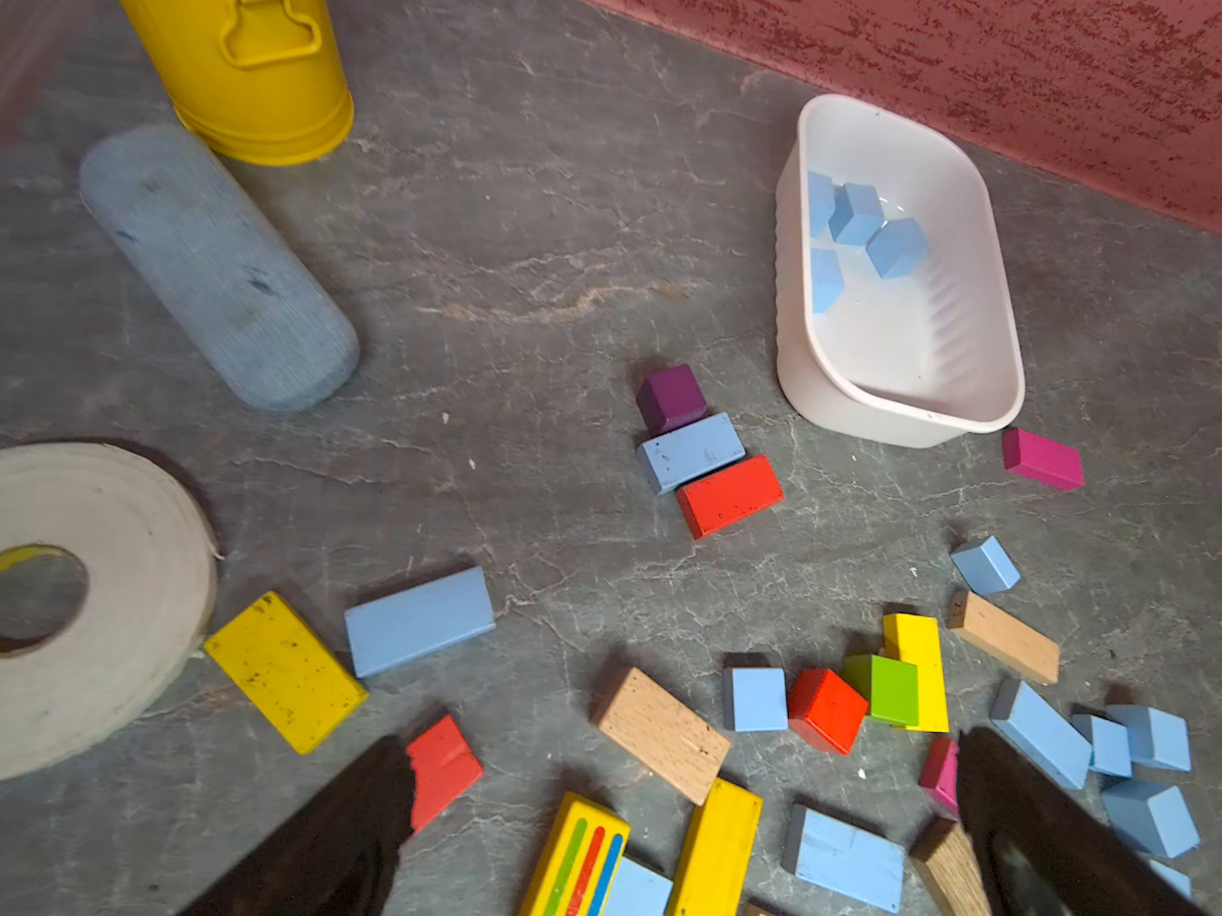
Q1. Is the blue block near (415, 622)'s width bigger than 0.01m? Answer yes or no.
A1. Yes.

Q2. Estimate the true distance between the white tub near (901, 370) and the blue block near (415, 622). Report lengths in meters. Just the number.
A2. 0.361

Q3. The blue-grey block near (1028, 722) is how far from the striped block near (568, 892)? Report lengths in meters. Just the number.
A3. 0.282

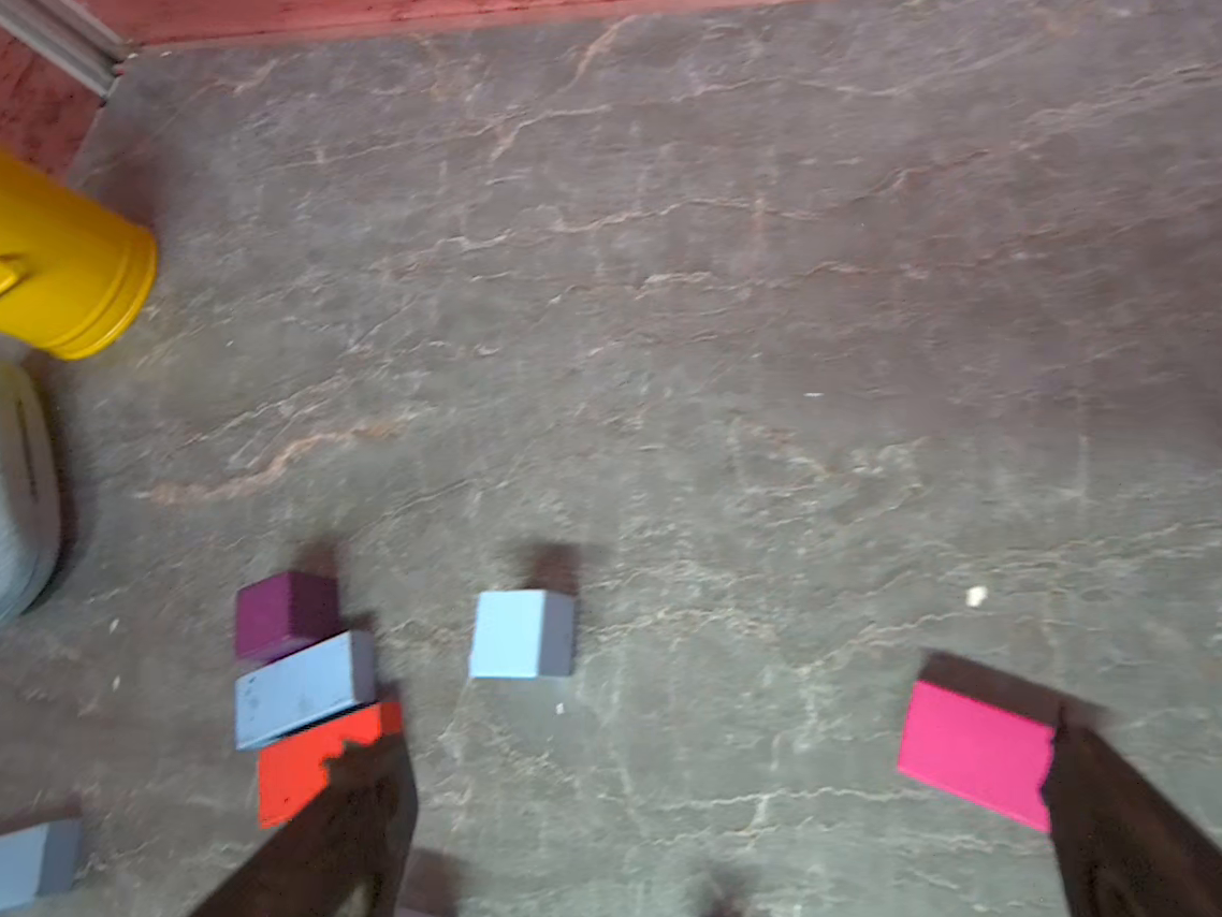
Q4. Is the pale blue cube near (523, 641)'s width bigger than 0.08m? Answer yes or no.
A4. No.

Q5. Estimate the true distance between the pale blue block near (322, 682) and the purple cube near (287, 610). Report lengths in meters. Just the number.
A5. 0.033

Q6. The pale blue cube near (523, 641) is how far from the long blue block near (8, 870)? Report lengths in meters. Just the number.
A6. 0.273

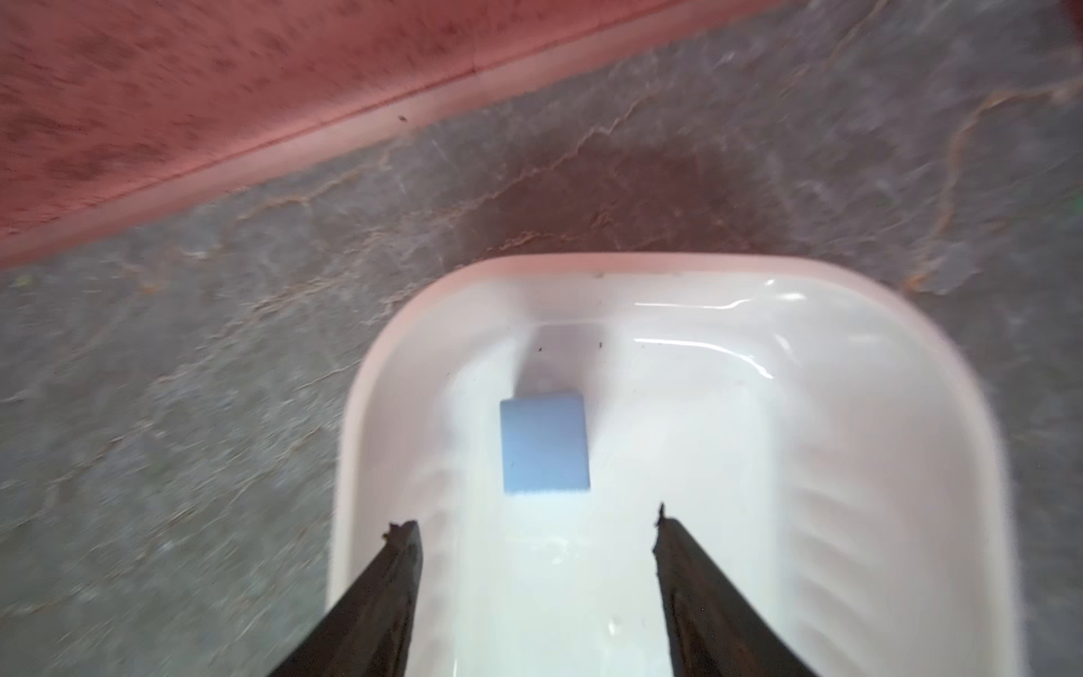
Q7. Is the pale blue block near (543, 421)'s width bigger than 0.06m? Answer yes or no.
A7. No.

